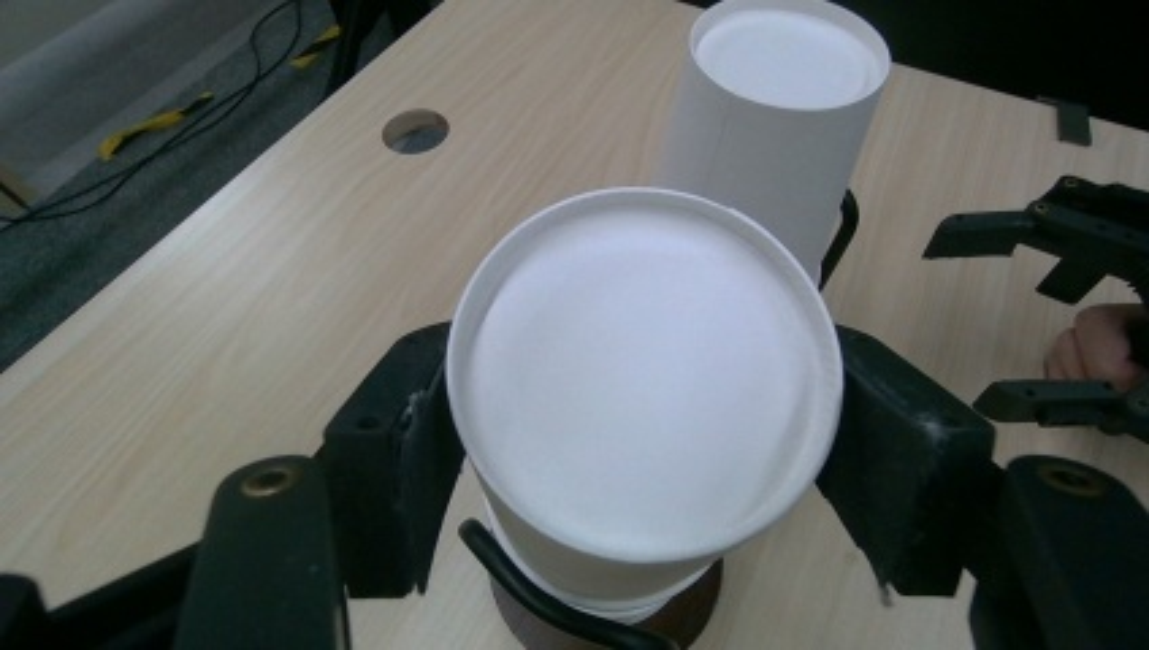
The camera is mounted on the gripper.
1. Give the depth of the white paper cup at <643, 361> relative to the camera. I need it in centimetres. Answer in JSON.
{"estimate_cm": 8}
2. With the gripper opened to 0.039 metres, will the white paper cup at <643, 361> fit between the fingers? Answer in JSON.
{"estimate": false}
